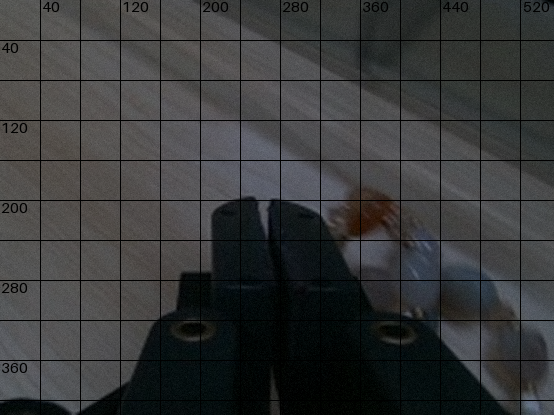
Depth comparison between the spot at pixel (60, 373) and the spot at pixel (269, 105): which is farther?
the spot at pixel (269, 105)

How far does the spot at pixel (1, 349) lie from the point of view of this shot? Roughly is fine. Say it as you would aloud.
eleven centimetres

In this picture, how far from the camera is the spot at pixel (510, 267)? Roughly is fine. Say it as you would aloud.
twelve centimetres

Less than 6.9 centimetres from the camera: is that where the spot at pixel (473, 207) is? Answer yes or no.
no

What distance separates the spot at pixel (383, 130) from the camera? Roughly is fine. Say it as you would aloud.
fourteen centimetres

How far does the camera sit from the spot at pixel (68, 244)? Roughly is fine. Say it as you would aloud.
twelve centimetres

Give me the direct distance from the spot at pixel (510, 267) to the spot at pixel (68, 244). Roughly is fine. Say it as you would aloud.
ten centimetres

